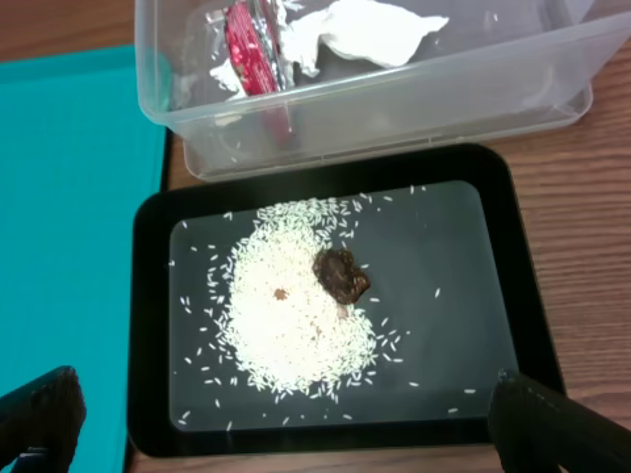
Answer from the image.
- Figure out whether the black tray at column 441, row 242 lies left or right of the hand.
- right
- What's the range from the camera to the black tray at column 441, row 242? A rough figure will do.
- ~31 cm
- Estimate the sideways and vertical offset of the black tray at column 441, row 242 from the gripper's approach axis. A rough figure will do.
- 11 cm to the right and 6 cm down
